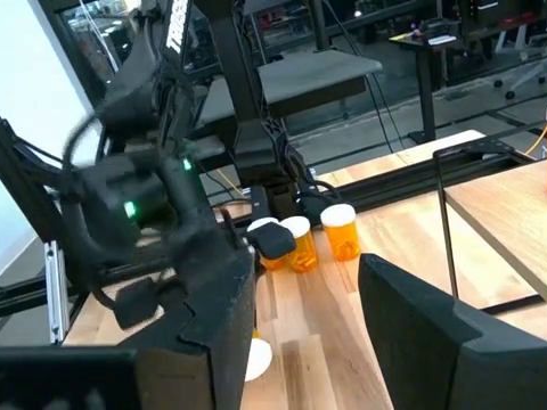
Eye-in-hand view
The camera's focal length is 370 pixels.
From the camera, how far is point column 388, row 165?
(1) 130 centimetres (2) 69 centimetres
(2)
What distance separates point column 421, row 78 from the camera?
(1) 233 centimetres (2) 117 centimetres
(1)
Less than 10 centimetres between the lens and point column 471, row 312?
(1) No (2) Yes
(2)
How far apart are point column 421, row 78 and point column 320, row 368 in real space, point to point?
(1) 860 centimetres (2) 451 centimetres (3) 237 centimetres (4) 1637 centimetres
(3)
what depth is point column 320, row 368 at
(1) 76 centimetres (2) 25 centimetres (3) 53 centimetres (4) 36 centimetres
(4)
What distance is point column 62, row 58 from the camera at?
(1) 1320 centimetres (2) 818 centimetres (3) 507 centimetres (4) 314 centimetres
(4)
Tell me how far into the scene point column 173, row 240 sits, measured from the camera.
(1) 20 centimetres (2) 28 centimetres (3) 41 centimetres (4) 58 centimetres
(2)
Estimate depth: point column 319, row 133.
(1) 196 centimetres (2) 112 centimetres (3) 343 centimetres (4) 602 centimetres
(3)
